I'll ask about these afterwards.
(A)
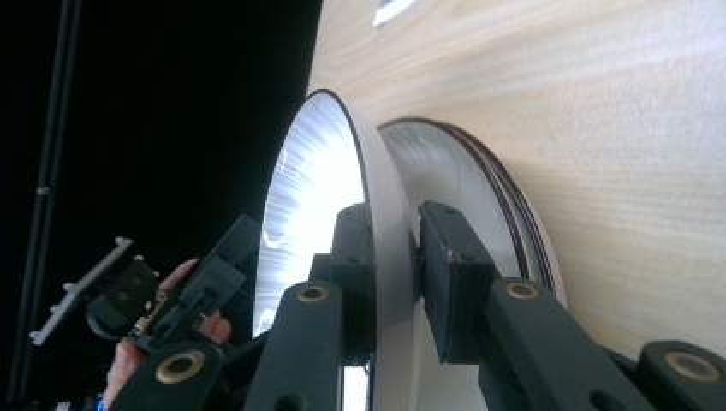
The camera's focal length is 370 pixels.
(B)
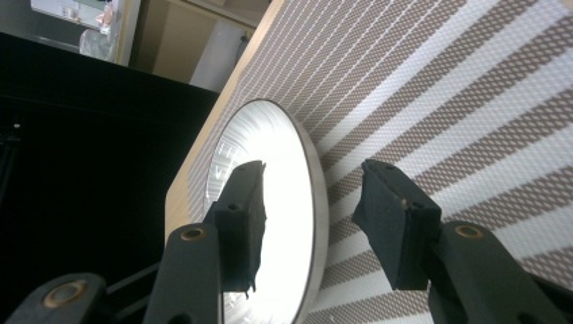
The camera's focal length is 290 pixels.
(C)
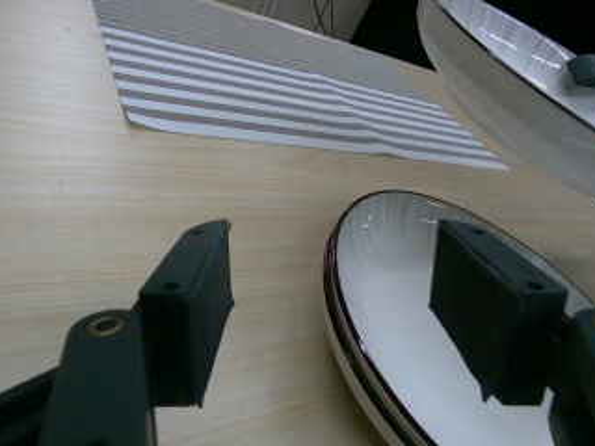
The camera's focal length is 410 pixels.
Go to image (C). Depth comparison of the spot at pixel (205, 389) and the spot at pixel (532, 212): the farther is the spot at pixel (532, 212).
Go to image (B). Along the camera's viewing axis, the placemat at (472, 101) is 0.124 m out.
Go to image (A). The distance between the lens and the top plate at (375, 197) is 0.092 m.
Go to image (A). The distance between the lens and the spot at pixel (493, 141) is 0.170 m.
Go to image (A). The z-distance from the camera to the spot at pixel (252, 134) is 1.163 m.
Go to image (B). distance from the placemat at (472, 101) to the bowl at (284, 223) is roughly 0.136 m
